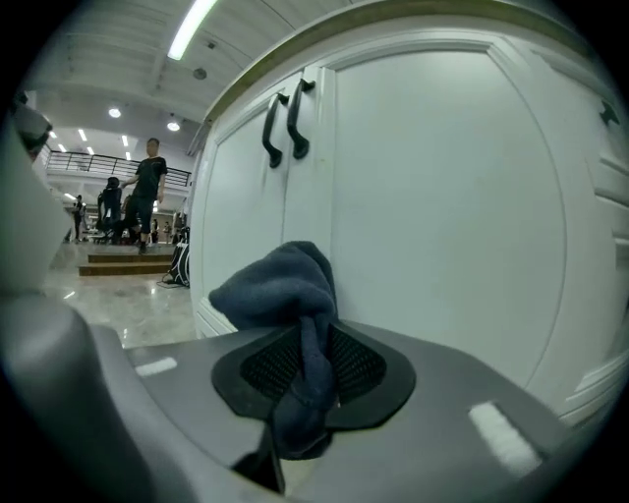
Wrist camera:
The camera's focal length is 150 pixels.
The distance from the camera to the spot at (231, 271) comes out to 0.192 metres.
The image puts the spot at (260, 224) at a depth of 0.156 metres.
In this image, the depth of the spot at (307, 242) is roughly 0.120 metres.
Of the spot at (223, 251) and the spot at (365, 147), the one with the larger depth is the spot at (223, 251).
